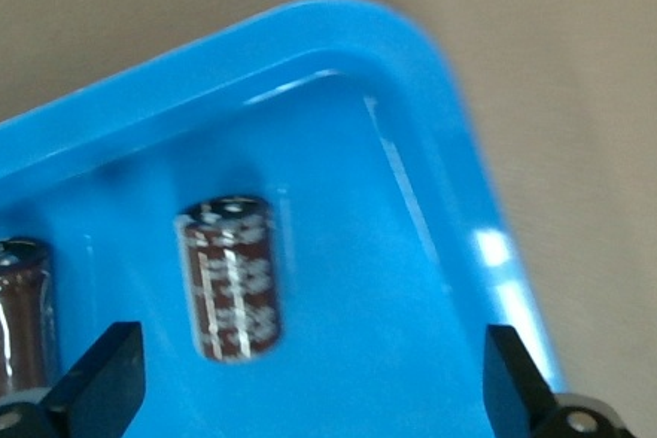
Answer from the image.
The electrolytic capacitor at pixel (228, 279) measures 2.6 cm across.
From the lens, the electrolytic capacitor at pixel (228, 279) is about 17.3 cm away.
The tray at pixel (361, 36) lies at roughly 15.3 cm from the camera.
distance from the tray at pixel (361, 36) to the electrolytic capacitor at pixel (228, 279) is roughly 8.2 cm
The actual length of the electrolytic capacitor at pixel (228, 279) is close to 5.2 cm.
